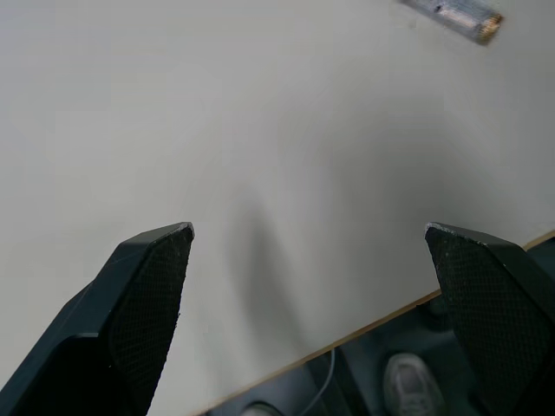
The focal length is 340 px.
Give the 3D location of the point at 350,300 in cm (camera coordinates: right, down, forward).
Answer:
(2.9, 3.7, 13.4)

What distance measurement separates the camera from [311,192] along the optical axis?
14.6cm

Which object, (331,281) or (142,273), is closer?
(142,273)

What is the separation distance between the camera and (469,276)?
0.256 feet

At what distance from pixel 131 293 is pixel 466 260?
0.073 metres

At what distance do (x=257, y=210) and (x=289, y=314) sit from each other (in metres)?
0.044

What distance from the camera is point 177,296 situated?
8.6 cm

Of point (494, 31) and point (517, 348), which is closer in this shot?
point (517, 348)

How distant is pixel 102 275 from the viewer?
2.52 inches

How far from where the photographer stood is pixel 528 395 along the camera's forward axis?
0.060 metres

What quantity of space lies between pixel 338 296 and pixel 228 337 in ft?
0.150

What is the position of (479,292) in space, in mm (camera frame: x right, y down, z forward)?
(44, 19, 74)

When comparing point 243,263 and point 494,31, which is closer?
point 243,263

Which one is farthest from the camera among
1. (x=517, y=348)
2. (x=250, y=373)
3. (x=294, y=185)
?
(x=294, y=185)

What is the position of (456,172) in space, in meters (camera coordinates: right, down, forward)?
(0.076, -0.014, 0.144)

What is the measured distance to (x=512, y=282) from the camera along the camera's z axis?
0.064m

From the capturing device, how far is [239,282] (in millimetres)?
137

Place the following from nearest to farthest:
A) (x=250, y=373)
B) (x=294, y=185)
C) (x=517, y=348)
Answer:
(x=517, y=348) < (x=250, y=373) < (x=294, y=185)

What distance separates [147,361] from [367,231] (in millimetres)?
98

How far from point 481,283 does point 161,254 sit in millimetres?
71

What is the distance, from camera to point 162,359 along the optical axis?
0.075 meters

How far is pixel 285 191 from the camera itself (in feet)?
0.482
